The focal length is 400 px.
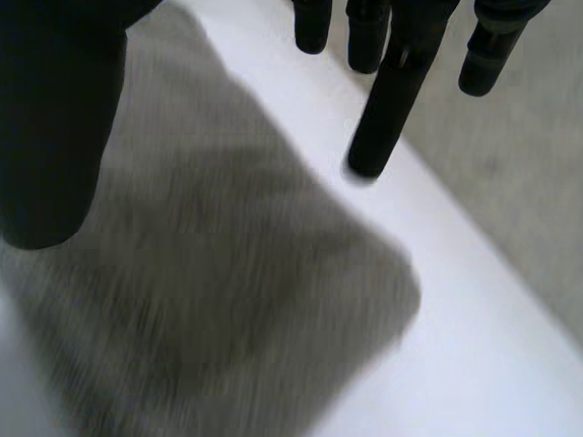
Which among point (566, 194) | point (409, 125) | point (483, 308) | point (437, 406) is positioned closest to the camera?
point (437, 406)

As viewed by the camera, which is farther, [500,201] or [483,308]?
[500,201]

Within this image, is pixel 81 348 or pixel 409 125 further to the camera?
pixel 409 125

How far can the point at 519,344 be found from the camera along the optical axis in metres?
0.397

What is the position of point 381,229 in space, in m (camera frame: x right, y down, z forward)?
(0.079, 0.009, 0.354)

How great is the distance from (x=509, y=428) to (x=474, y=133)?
1.370 feet

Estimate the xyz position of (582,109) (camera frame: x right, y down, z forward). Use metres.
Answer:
(0.372, -0.140, 0.503)

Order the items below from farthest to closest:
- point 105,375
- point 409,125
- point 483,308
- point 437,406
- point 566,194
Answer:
1. point 409,125
2. point 566,194
3. point 483,308
4. point 437,406
5. point 105,375

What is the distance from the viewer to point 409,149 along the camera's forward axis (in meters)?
0.607

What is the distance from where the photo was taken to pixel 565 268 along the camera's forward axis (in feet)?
1.773

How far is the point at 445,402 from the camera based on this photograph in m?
0.254

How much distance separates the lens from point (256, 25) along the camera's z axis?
484 mm

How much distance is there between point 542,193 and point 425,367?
400mm

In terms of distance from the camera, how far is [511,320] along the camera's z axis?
42.4 centimetres

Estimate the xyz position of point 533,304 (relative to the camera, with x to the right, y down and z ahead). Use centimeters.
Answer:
(31.7, 11.2, 52.1)

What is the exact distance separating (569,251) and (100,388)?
59.2 cm

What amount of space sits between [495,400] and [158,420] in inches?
10.11

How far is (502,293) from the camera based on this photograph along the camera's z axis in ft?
1.511

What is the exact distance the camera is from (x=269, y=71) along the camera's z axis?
0.414 m

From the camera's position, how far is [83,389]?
0.136 m

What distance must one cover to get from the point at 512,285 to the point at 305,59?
0.400m

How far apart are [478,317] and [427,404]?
16.1 cm
